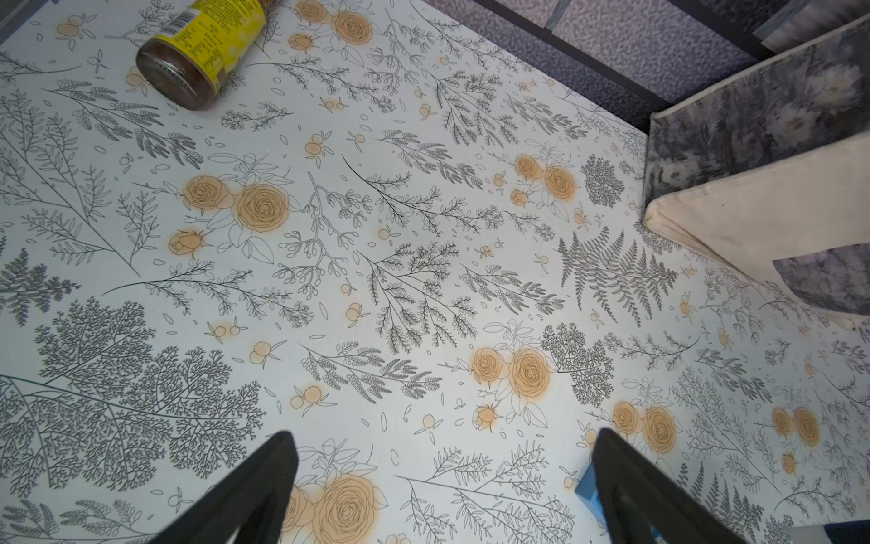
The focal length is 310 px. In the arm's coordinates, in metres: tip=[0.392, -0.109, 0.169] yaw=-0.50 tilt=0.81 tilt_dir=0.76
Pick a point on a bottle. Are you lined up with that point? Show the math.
Bottle: at (202, 51)
Spot straight below the gripper: (380, 399)
Error right in the picture: about -0.144 m
Error up in the picture: about 0.228 m
Picture right, in the arm's axes = (cos(yaw), sin(yaw)) = (cos(-0.50), sin(-0.50)) = (0.878, -0.479)
Picture up, in the arm's axes = (-sin(yaw), cos(yaw)) = (0.479, 0.878)
Move = error right * picture right + error up * picture up = -0.144 * (0.878, -0.479) + 0.228 * (0.479, 0.878) = (-0.017, 0.269) m
Goal = tip + move = (0.392, -0.109) + (-0.017, 0.269) = (0.375, 0.160) m
Distance to move = sqrt((-0.017)^2 + 0.269^2) = 0.270 m
Lined up (within 0.02 m)? 0.270 >= 0.02, so no
